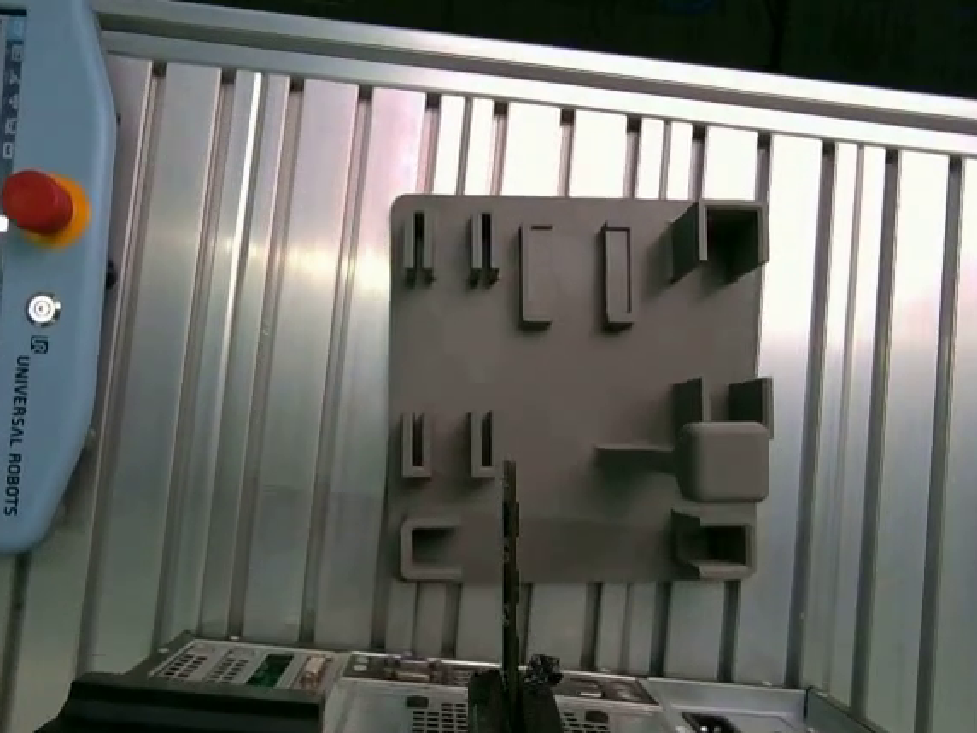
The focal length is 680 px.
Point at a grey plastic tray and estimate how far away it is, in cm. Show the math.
Position in the image: (576, 334)
Edges: (390, 388), (771, 394)
Span in pixels = √((771 - 390)² + (394 - 388)²) = 381 px
True span ≈ 20.1 cm
Distance = focal length × true span / span in pixels = 680 × 20.1 / 381 = 35.9 cm
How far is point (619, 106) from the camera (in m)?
0.394
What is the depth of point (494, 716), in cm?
14.1
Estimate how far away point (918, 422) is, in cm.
39.5
